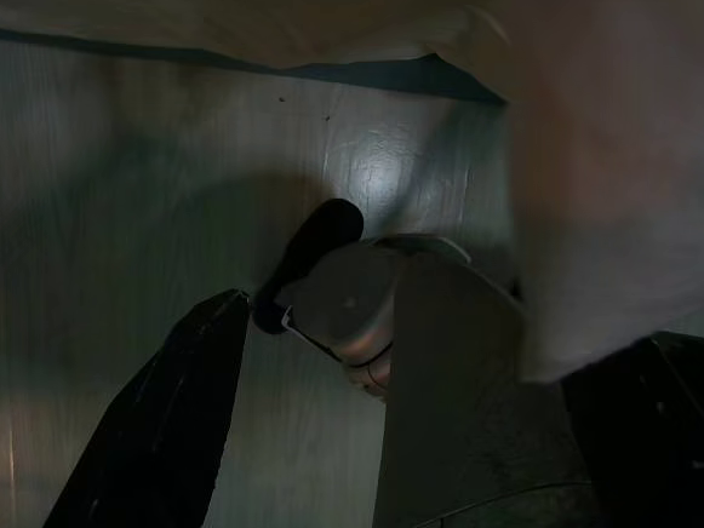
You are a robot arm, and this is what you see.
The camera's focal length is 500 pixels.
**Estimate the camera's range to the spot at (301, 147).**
57.7 centimeters

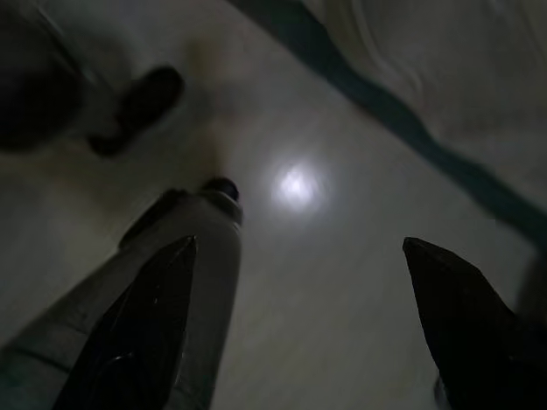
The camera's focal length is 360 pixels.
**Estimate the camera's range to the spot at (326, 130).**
62.4 centimeters

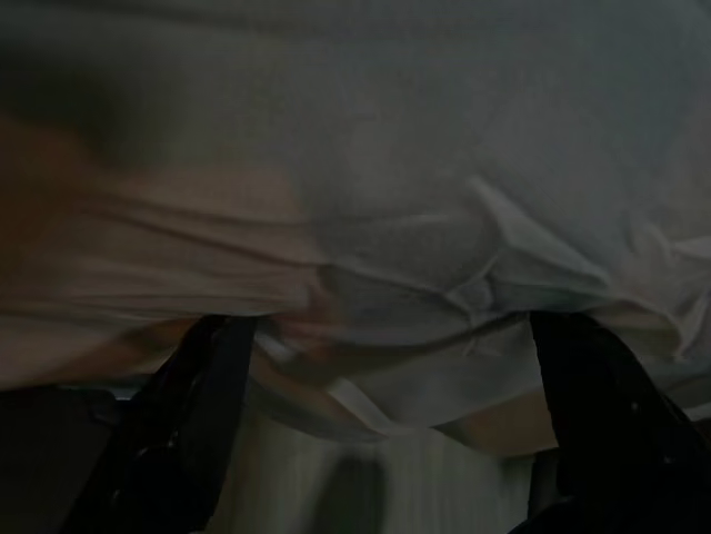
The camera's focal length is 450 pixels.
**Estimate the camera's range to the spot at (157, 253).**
7.2 centimeters

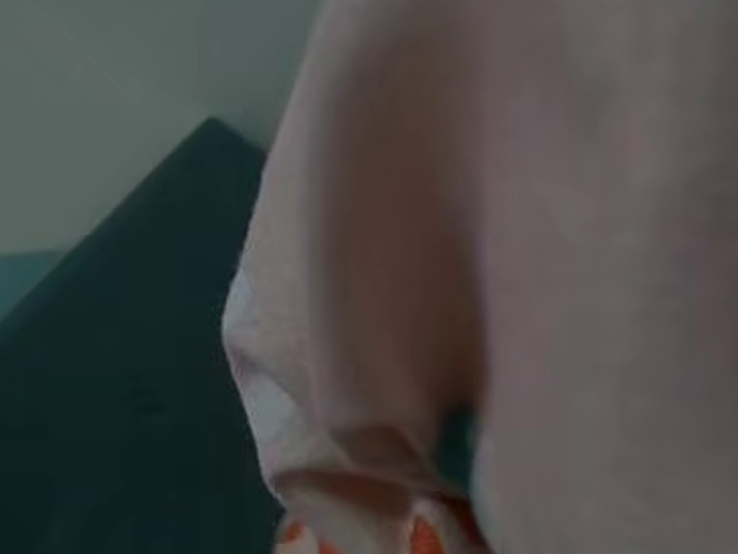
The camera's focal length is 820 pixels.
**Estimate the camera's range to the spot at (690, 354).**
5.6 centimeters

